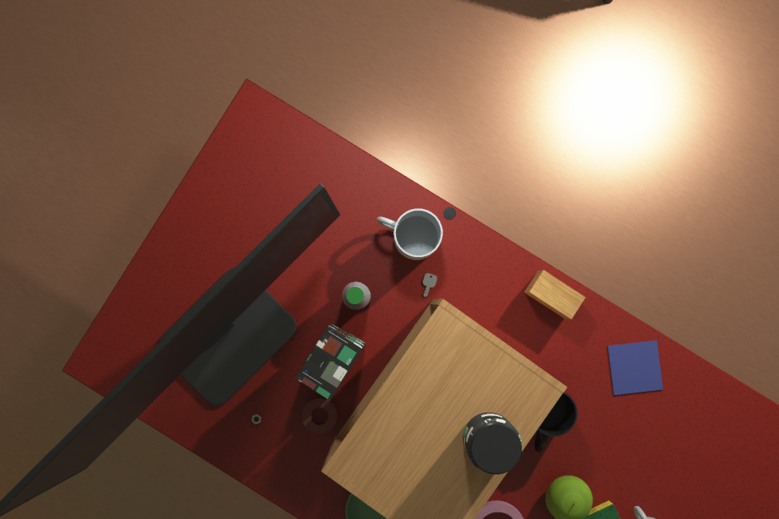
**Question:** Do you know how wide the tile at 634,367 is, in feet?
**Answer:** 0.3

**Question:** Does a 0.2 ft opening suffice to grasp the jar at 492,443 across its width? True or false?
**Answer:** False.

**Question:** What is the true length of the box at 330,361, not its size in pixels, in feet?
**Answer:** 0.4

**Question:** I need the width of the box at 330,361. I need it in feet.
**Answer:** 0.2

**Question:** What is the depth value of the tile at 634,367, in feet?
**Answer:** 5.4

